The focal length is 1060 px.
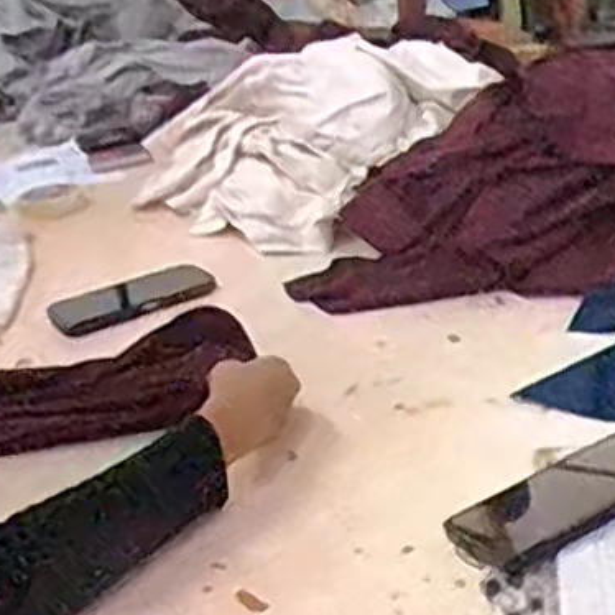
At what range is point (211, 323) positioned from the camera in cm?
100.3

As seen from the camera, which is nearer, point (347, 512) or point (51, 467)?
point (347, 512)

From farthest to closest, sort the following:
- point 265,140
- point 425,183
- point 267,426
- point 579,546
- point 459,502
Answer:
1. point 265,140
2. point 425,183
3. point 267,426
4. point 459,502
5. point 579,546

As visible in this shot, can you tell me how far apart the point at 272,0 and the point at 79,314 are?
5.572ft

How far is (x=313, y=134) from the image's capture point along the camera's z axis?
1408 millimetres

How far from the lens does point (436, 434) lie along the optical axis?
82.8 cm

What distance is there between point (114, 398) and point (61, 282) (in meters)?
0.407

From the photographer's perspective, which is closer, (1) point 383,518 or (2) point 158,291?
(1) point 383,518

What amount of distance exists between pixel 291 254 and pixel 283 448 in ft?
1.427

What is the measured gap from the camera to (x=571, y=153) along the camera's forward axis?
1109 millimetres

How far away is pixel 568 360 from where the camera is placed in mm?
864

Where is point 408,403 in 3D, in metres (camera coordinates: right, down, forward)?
(0.083, 0.079, 0.867)

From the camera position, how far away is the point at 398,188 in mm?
1153

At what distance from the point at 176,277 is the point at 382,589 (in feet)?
2.003

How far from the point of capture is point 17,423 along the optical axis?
0.912 meters

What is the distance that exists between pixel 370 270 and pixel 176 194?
1.401 ft

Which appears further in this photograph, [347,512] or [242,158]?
[242,158]

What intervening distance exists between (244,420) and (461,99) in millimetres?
738

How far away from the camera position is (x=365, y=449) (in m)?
0.831

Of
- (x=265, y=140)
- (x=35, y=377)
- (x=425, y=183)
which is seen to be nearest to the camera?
(x=35, y=377)

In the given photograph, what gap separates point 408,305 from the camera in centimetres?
106.0

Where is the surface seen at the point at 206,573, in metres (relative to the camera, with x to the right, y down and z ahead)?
(-0.065, 0.173, 0.699)

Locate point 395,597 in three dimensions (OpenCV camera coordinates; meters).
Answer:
(0.054, 0.178, 0.648)
